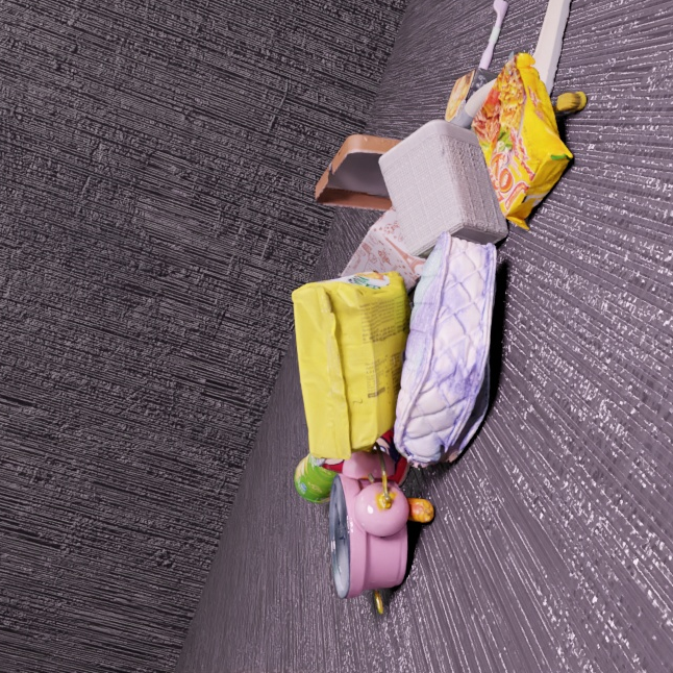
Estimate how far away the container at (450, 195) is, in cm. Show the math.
Opposite edges: (433, 120), (474, 242)
Real size ≈ 13.0 cm
Size in the image = sqrt((474 - 433)^2 + (242 - 120)^2) = 129 px
Focal length ≈ 960 px
Distance from the camera = focal length * real size / size in the image = 960 * 13.0 / 129 = 96.7 cm
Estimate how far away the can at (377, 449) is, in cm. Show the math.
Opposite edges: (320, 466), (393, 432)
Real size ≈ 8.8 cm
Size in the image = sqrt((393 - 320)^2 + (466 - 432)^2) = 81 px
Distance from the camera = focal length * real size / size in the image = 960 * 8.8 / 81 = 104.3 cm
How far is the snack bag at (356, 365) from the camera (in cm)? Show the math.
Opposite edges: (348, 276), (364, 450)
Real size ≈ 16.9 cm
Size in the image = sqrt((364 - 348)^2 + (450 - 276)^2) = 175 px
Distance from the camera = focal length * real size / size in the image = 960 * 16.9 / 175 = 92.7 cm
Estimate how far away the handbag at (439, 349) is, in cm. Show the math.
Opposite edges: (458, 237), (423, 467)
Real size ≈ 21.4 cm
Size in the image = sqrt((458 - 423)^2 + (467 - 237)^2) = 233 px
Distance from the camera = focal length * real size / size in the image = 960 * 21.4 / 233 = 88.2 cm
